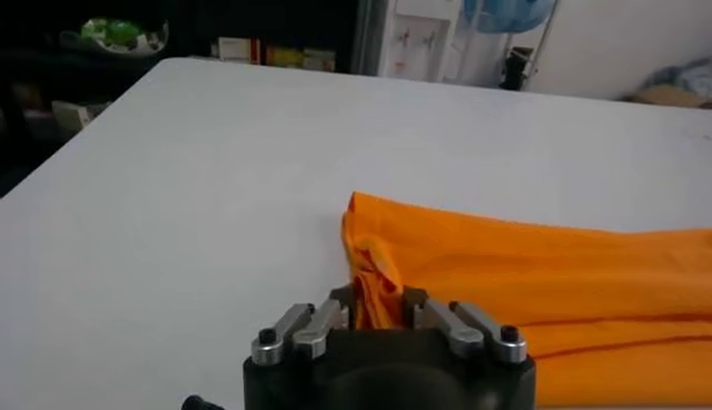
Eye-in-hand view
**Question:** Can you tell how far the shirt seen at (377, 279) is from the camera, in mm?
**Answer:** Somewhere near 248 mm.

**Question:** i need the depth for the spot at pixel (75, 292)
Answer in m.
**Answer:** The depth is 0.208 m.

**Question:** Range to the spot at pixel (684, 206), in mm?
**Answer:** Somewhere near 390 mm.

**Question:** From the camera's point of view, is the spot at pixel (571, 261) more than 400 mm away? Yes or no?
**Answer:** no

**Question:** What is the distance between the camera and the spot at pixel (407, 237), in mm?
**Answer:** The spot at pixel (407, 237) sits about 281 mm away.

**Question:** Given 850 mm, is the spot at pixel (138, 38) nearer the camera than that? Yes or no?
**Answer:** no

